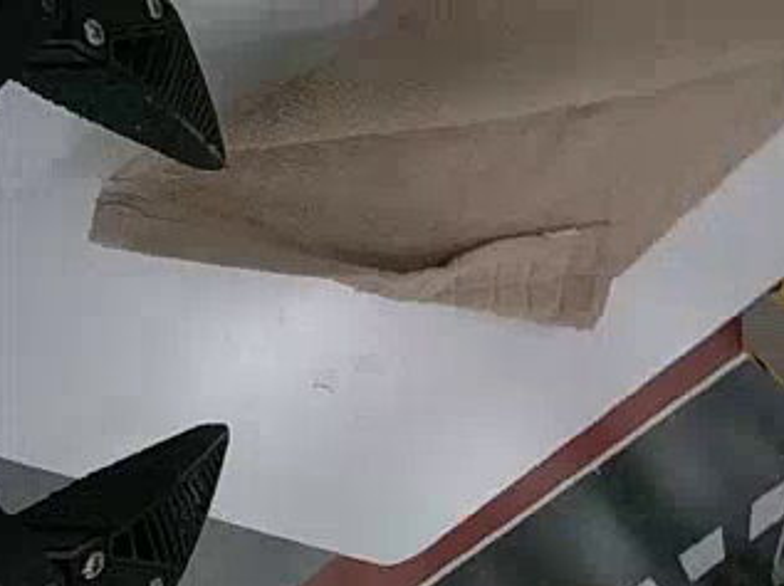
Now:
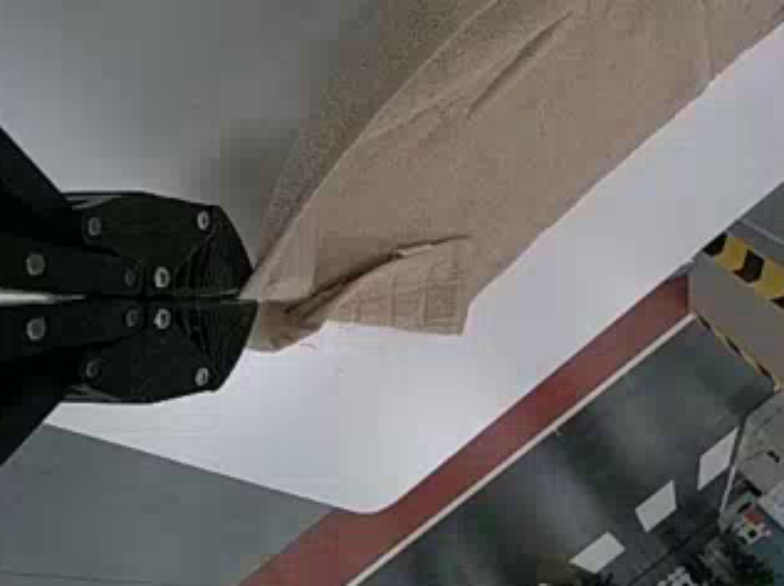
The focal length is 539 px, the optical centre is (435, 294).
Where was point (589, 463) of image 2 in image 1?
[632, 505]
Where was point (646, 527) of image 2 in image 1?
[691, 577]
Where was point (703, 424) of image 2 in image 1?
[755, 469]
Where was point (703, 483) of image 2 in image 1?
[755, 532]
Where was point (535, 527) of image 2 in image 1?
[572, 570]
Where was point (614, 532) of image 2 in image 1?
[656, 580]
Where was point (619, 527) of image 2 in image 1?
[662, 575]
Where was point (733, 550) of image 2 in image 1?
out of view
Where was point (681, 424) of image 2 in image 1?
[731, 468]
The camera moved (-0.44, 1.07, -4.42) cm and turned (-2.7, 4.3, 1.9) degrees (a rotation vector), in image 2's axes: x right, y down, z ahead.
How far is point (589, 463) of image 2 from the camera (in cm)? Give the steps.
Same point in image 1: (632, 505)
Lens distortion: small
With the camera's turn undone = (632, 505) rotated by (2.7, -4.3, -1.9) degrees = (591, 466)
Shift in y = 466 - 463 = 3 px, too small to triangulate
Estimated depth ≈ 391.0 cm
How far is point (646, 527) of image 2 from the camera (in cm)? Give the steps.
Same point in image 1: (691, 577)
Lens distortion: small
With the camera's turn undone = (691, 577) rotated by (2.7, -4.3, -1.9) degrees = (646, 530)
Shift in y = 530 - 527 = 3 px, too small to triangulate
Estimated depth ≈ 716.2 cm
